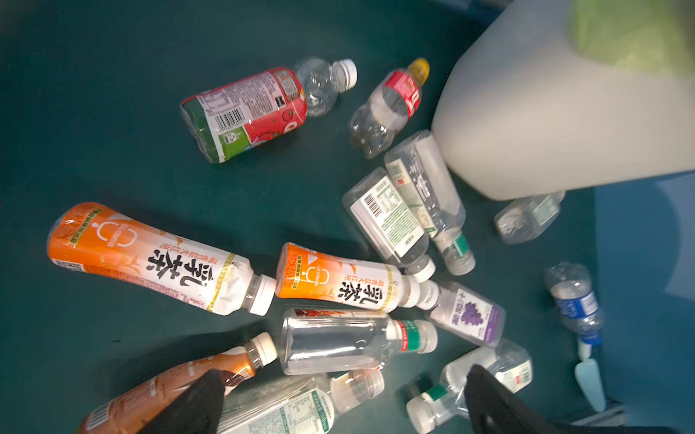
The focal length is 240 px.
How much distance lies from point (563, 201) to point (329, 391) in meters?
0.59

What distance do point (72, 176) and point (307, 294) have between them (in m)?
0.26

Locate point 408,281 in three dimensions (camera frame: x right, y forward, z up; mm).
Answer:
(85, 319, -58)

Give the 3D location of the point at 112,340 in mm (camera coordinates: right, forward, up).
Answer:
(-236, 246, -99)

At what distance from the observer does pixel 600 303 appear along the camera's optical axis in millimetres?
549

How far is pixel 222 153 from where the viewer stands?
0.820ft

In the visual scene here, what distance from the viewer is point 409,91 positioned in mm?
315

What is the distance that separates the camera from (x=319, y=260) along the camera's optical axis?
27.1cm

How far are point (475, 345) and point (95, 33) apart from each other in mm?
632

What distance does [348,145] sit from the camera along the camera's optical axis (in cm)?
34.8

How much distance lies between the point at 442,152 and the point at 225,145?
301 mm

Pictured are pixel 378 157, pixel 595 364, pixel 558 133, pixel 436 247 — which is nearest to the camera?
pixel 558 133

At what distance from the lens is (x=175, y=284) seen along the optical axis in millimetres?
225

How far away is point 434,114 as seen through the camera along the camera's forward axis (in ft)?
1.25

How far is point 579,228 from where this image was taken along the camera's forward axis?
533 mm

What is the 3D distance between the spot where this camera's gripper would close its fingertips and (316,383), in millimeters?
217

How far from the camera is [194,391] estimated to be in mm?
78

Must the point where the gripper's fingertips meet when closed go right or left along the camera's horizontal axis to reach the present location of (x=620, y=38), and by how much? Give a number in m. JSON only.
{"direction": "right", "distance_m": 0.203}

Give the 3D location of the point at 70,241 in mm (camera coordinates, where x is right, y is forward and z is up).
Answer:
(-224, 198, -4)

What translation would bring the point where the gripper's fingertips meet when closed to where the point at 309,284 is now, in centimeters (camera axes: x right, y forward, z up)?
(-3.7, 16.9, 0.1)

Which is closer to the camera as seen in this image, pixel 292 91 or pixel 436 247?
pixel 292 91

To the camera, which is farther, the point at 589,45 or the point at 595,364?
the point at 595,364

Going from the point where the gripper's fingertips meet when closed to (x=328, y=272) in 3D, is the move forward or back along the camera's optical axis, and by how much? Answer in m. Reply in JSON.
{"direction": "forward", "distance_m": 0.178}

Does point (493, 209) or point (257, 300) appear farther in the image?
point (493, 209)

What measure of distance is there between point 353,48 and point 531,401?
0.65 meters

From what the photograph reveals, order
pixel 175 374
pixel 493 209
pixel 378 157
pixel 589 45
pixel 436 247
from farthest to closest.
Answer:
pixel 493 209, pixel 436 247, pixel 378 157, pixel 175 374, pixel 589 45

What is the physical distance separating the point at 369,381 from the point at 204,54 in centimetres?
41.7
